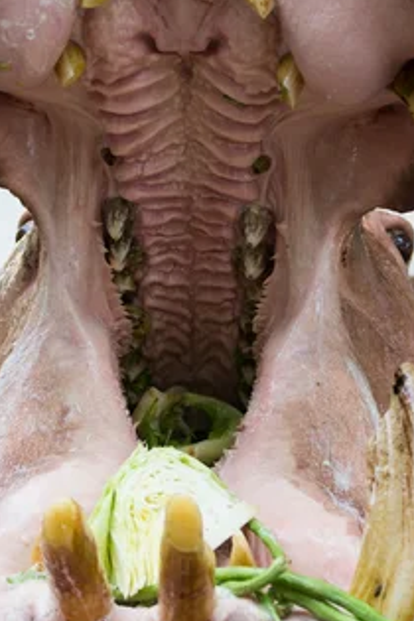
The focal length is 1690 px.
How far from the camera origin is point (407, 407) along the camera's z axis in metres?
1.39

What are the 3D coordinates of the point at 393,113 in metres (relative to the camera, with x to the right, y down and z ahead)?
(0.19, -0.20, 1.73)

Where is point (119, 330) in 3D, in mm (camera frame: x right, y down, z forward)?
(-98, 22, 1885)

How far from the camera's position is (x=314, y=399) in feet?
5.51

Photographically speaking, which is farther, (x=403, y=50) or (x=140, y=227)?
(x=140, y=227)

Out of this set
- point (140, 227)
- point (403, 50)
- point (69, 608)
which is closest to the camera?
point (69, 608)

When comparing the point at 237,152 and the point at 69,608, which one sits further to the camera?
the point at 237,152

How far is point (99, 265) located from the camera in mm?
1851

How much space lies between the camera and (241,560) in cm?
144

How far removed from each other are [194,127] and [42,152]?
0.18 metres

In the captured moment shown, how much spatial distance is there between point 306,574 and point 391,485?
0.15m

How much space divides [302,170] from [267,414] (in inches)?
11.1

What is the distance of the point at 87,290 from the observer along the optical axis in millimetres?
1827

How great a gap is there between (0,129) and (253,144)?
27 centimetres

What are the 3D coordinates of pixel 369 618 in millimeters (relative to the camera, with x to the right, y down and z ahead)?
(126, 239, 1309)

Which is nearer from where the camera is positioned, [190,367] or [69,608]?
[69,608]

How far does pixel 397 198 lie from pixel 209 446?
12.8 inches

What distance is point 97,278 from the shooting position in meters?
1.85

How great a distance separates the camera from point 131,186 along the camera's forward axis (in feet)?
5.98

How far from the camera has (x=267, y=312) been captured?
1.83 m

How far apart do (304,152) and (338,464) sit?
354mm

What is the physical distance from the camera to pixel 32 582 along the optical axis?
139 centimetres

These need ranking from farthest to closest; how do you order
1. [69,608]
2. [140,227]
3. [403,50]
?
[140,227] > [403,50] > [69,608]
